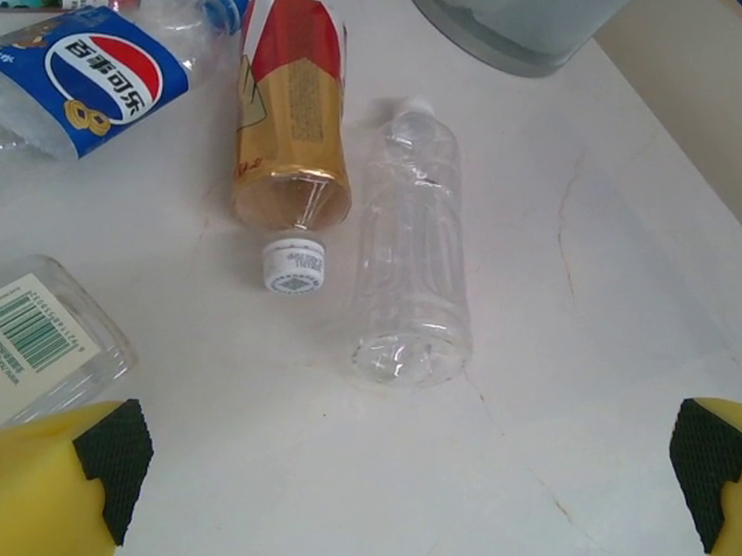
Relative to the gripper, which way, left or right in the camera view, is the blue-labelled bottle at (77, 81)'s sideways misalignment?

left

Using column numbers that increase to the right, is the column of the blue-labelled bottle at (77, 81) the bigger number compared with the amber bottle at (292, 106)?

no

Suppose someone nudged the amber bottle at (292, 106) closer to the gripper. In the camera's view, would it shift right or left?

right

